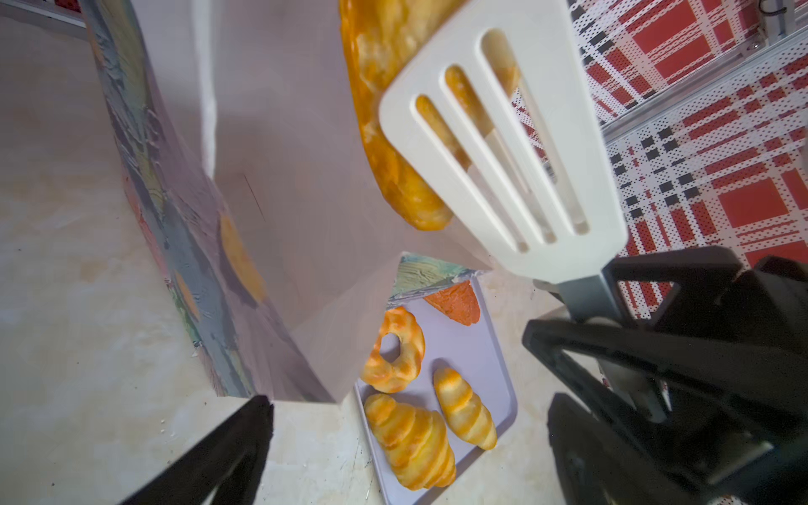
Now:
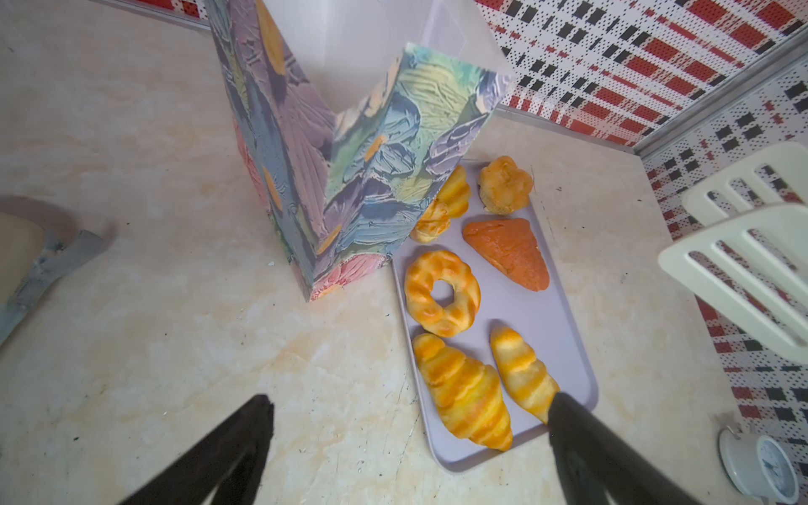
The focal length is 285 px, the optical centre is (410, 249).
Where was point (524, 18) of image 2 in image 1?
hidden
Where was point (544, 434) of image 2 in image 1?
[480, 457]
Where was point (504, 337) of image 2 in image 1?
[447, 380]
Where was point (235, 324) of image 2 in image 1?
[156, 441]
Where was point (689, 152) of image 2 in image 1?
hidden
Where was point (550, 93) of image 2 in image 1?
hidden
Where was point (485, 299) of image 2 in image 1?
[428, 344]
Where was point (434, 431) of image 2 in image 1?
[388, 486]
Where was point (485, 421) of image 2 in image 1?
[436, 470]
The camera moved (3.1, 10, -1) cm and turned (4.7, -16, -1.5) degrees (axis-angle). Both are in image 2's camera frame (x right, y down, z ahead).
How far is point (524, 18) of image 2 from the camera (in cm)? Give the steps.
Same point in image 1: hidden, so can't triangulate
Estimated depth ≈ 47.4 cm
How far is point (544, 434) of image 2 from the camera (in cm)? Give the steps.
Same point in image 1: (480, 457)
Lens distortion: small, but non-square pixels can throw off triangulation
Estimated depth ≈ 36.8 cm
